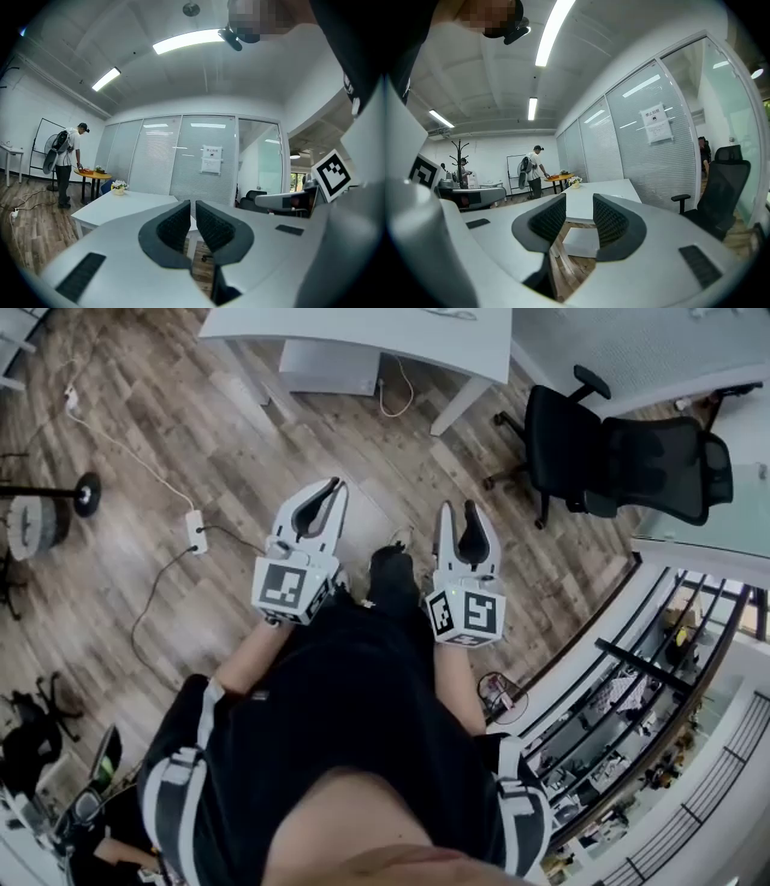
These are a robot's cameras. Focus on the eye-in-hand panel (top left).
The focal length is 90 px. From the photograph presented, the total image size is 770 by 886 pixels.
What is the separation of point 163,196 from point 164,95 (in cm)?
257.6

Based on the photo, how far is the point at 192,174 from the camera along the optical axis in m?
1.617

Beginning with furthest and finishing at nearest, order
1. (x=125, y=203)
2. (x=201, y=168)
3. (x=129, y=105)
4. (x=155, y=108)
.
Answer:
1. (x=129, y=105)
2. (x=155, y=108)
3. (x=201, y=168)
4. (x=125, y=203)

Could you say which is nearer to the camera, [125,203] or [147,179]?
[125,203]

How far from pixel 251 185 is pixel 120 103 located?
514.2 centimetres

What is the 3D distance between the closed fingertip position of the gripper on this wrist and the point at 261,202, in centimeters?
14.9

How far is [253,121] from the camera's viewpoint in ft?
5.548

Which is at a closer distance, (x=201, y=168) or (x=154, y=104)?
(x=201, y=168)

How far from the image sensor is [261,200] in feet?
0.504

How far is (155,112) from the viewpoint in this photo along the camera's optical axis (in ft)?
7.259

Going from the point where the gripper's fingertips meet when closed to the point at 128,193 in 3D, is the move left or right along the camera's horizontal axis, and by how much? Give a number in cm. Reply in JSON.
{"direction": "left", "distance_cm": 98.6}

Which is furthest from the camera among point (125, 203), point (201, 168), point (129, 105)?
point (129, 105)

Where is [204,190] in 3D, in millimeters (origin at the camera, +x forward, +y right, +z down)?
(1503, 213, 633)

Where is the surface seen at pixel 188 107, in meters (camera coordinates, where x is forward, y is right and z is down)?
(1.994, -0.106, -1.110)

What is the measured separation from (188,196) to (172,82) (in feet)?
10.276

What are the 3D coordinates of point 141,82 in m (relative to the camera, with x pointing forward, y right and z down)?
(2.339, -1.707, -2.439)

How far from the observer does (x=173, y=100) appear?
216.6 centimetres

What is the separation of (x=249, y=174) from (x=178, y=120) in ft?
6.121

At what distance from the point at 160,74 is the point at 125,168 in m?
2.839

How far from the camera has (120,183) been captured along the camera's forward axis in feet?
3.407

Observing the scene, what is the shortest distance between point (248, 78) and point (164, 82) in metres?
2.442

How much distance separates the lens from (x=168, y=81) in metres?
2.315

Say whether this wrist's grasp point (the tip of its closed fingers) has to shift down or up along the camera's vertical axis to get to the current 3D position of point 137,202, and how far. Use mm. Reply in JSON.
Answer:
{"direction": "down", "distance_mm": 527}

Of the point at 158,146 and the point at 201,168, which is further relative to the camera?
the point at 158,146

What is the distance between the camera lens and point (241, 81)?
184.9cm

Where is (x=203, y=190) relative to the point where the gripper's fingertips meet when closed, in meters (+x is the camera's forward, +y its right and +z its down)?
(1.400, 0.185, 0.571)

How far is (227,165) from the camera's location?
4.978 ft
